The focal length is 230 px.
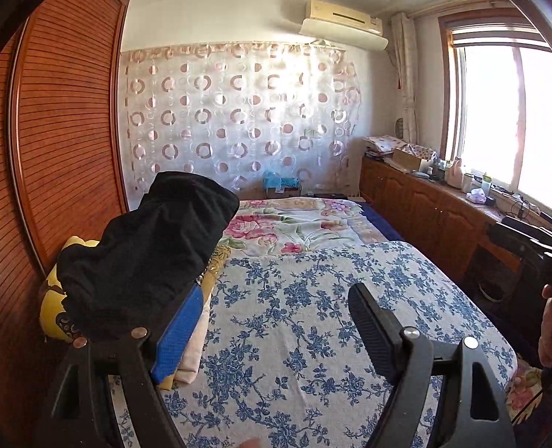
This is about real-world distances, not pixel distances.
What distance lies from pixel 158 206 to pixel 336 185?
2.072 metres

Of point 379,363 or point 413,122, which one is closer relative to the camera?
point 379,363

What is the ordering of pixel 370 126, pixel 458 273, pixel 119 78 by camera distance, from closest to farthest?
pixel 458 273 → pixel 119 78 → pixel 370 126

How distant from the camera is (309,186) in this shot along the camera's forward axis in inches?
84.37

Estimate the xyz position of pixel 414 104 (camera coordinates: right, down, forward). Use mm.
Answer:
(1319, -1149, 1662)

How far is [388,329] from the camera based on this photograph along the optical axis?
0.073 m

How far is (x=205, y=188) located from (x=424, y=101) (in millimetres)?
2258

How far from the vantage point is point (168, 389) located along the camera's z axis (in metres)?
0.198

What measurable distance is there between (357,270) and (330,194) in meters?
1.805

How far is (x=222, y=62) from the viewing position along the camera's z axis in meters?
1.553

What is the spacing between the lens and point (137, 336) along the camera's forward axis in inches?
2.53

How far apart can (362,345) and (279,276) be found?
0.202m

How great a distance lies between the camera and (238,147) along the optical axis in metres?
1.898

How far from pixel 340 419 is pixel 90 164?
3.652 ft

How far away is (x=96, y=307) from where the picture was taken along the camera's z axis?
0.175 metres

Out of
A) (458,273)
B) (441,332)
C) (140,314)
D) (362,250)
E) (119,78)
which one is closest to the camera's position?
(140,314)

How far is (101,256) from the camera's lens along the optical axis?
8.28 inches

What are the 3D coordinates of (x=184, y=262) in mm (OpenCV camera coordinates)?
(-112, 47, 261)

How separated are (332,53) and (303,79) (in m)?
0.424

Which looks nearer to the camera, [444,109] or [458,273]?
[458,273]

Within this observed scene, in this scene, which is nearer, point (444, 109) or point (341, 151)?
point (444, 109)

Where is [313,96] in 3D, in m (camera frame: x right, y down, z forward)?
(0.333, -1.151, 1.805)

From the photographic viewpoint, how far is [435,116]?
152.0cm
